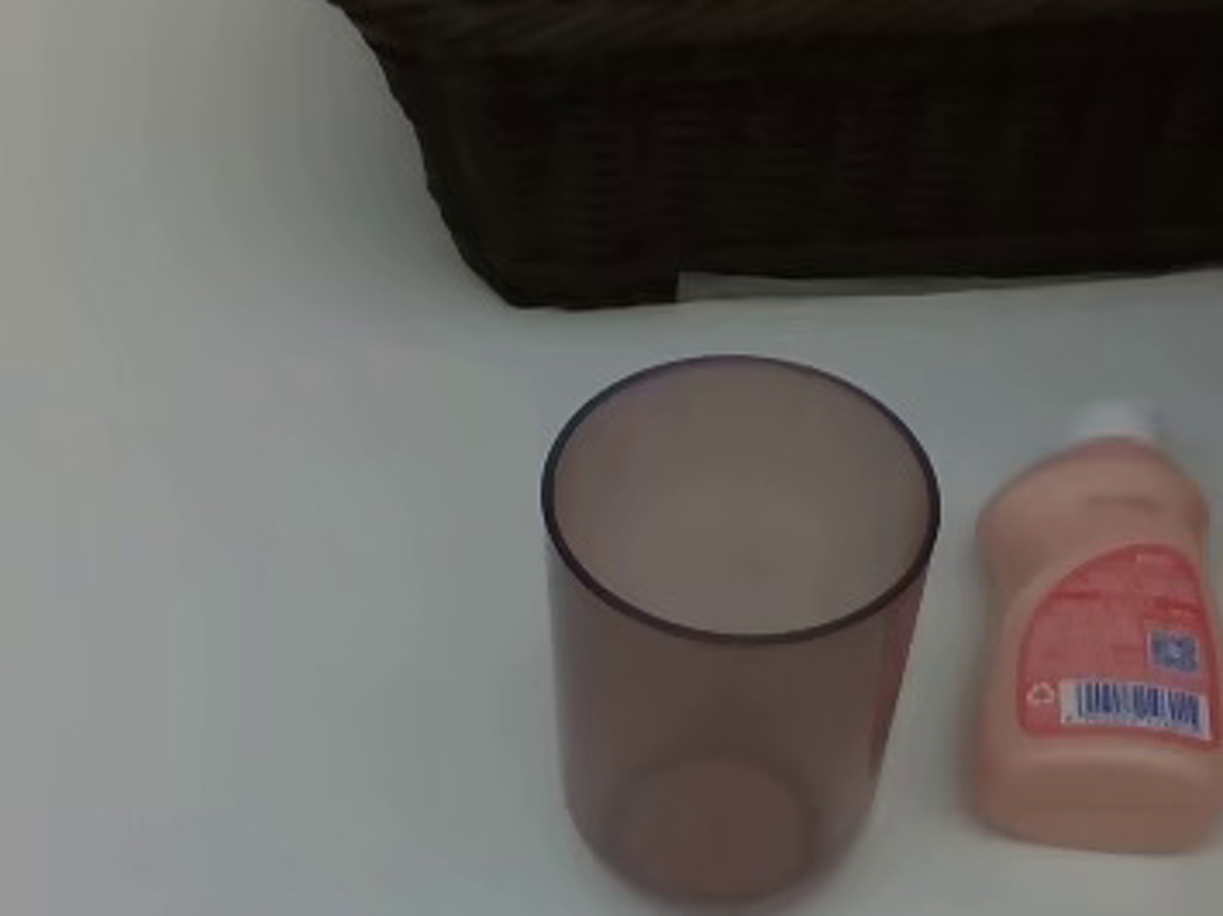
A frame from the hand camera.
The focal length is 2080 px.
the pink bottle aperture needed ... 1.8 inches
the mauve cup aperture needed ... 2.4 inches
the mauve cup estimated length ... 4.2 inches
